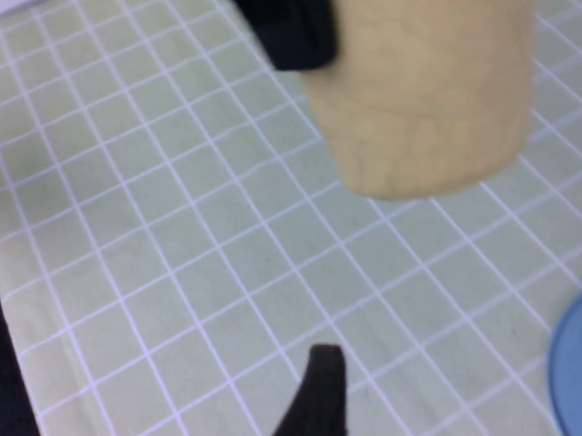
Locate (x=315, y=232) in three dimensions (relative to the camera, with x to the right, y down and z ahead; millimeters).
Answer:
(19, 11, 450)

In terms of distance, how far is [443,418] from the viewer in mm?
370

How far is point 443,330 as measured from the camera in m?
0.401

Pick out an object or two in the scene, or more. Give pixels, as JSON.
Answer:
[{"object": "cup", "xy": [426, 86]}]

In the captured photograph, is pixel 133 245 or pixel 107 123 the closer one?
pixel 133 245

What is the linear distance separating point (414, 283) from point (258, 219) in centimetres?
13.1

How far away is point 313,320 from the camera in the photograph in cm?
41.1

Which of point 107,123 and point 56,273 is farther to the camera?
point 107,123

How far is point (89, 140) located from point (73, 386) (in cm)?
22.2

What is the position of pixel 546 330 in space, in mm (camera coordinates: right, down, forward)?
(173, 77, 396)

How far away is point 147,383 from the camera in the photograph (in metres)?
0.397

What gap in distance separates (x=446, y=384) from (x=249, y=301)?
0.483ft

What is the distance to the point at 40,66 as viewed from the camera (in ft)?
1.882

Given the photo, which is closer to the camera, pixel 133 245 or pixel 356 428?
pixel 356 428

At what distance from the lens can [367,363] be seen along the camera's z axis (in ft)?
1.286

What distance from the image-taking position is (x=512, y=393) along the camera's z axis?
37.5 cm

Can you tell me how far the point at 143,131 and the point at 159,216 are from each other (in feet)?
0.313

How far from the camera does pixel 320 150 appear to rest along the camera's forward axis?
0.493 metres
